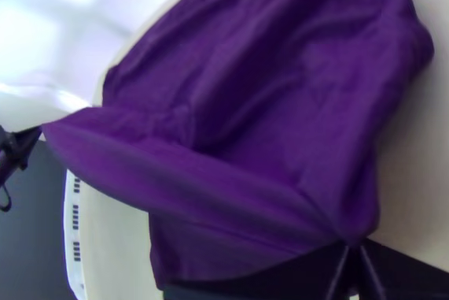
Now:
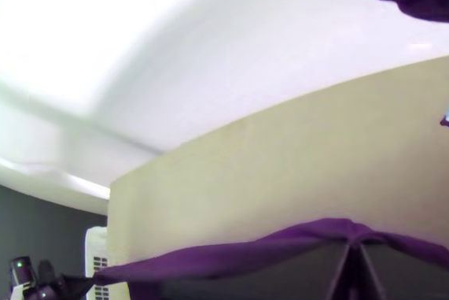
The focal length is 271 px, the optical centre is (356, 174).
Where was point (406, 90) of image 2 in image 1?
out of view
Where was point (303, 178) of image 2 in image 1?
out of view
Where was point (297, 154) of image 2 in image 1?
out of view
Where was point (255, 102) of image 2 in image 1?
out of view
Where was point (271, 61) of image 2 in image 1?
out of view
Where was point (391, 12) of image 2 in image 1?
out of view
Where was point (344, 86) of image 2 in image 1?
out of view
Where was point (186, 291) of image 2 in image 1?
on the gripper
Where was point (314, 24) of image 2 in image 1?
out of view
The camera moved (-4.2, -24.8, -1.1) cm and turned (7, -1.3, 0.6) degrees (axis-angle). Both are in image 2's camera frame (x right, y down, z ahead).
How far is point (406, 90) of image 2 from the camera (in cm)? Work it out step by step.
In image 1: out of view, so can't triangulate
Depth ~ 25.8 cm
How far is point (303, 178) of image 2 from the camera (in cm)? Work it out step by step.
In image 1: out of view, so can't triangulate
Depth ~ 27.9 cm
